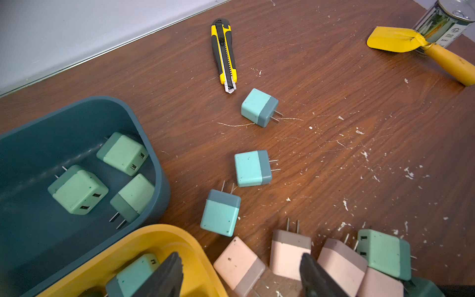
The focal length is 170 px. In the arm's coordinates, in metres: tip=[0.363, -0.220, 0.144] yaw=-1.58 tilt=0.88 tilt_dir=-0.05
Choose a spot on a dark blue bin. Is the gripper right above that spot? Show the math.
Dark blue bin: pixel (50, 240)
Going straight down, the gripper lands at: (234, 247)
Gap right in the image: about -0.228 m
Gap up in the image: about 0.009 m
Image right, in the arm's axes = (cos(yaw), sin(yaw)) = (cos(-1.58), sin(-1.58)) = (-0.009, -1.000)
Image up, in the arm's axes = (-sin(yaw), cos(yaw)) = (1.000, -0.009)
Move = gap right * image right + gap up * image up = -0.228 * (-0.009, -1.000) + 0.009 * (1.000, -0.009) = (0.011, 0.228) m
New position = tip + move = (0.363, -0.220) + (0.011, 0.228) = (0.374, 0.008) m
Distance to move = sqrt(0.011^2 + 0.228^2) = 0.228 m
Lined up (within 0.02 m)? 0.228 >= 0.02, so no
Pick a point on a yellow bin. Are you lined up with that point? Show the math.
Yellow bin: pixel (160, 239)
Going straight down, the gripper lands at: (234, 247)
Gap right in the image: about -0.079 m
Gap up in the image: about 0.008 m
Image right, in the arm's axes = (cos(yaw), sin(yaw)) = (cos(-1.58), sin(-1.58)) = (-0.009, -1.000)
Image up, in the arm's axes = (-sin(yaw), cos(yaw)) = (1.000, -0.009)
Move = gap right * image right + gap up * image up = -0.079 * (-0.009, -1.000) + 0.008 * (1.000, -0.009) = (0.009, 0.079) m
New position = tip + move = (0.363, -0.220) + (0.009, 0.079) = (0.372, -0.141) m
Distance to move = sqrt(0.009^2 + 0.079^2) = 0.080 m
Lined up (within 0.02 m)? 0.080 >= 0.02, so no
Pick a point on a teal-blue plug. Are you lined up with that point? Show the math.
Teal-blue plug: pixel (259, 104)
Going straight down, the gripper lands at: (234, 247)
Gap right in the image: about 0.039 m
Gap up in the image: about 0.183 m
Image right, in the arm's axes = (cos(yaw), sin(yaw)) = (cos(-1.58), sin(-1.58)) = (-0.009, -1.000)
Image up, in the arm's axes = (-sin(yaw), cos(yaw)) = (1.000, -0.009)
Move = gap right * image right + gap up * image up = 0.039 * (-0.009, -1.000) + 0.183 * (1.000, -0.009) = (0.183, -0.041) m
New position = tip + move = (0.363, -0.220) + (0.183, -0.041) = (0.546, -0.261) m
Distance to move = sqrt(0.183^2 + (-0.041)^2) = 0.188 m
Lined up (within 0.02 m)? 0.188 >= 0.02, so no
